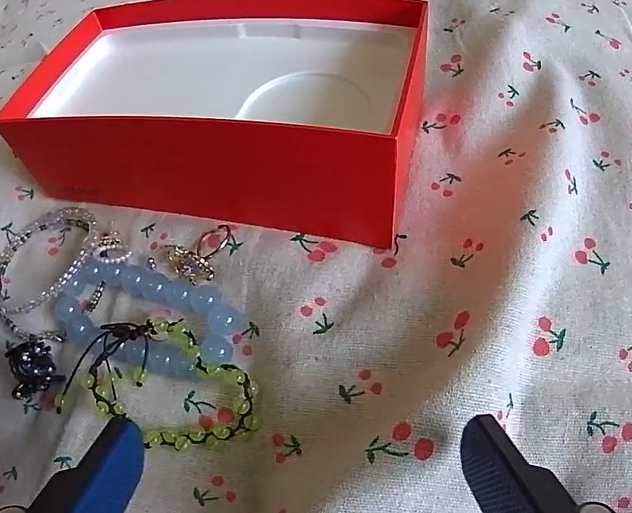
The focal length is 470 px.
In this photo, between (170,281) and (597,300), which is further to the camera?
(170,281)

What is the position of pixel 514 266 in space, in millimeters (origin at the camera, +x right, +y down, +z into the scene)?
(69, 2, 152)

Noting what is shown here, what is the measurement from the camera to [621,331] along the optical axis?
0.14 m

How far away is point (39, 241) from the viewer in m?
0.20

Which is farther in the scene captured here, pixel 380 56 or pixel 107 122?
pixel 380 56

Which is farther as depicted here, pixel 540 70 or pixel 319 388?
pixel 540 70

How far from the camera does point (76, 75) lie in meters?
0.21

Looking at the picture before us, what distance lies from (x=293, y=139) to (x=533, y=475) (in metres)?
0.11

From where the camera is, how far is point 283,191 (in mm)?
166

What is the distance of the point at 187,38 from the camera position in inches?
8.31

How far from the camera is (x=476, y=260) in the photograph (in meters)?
0.16

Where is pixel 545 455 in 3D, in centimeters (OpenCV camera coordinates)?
(7.5, 6.2, 12.7)

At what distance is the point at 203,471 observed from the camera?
144mm

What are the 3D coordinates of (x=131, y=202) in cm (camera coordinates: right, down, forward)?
(-8.3, -2.5, 20.0)

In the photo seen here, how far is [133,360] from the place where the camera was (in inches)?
6.60

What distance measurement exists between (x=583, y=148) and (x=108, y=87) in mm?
226

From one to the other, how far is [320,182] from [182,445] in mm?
103

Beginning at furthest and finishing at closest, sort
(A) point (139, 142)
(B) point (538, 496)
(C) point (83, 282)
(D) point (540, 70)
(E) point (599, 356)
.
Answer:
(D) point (540, 70)
(C) point (83, 282)
(A) point (139, 142)
(E) point (599, 356)
(B) point (538, 496)

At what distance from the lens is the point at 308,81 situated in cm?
18.1

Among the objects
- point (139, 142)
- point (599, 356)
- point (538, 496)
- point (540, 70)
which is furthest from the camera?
point (540, 70)

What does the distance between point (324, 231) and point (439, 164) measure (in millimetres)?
62

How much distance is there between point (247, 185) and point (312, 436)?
0.297 feet

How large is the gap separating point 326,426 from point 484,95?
0.541ft
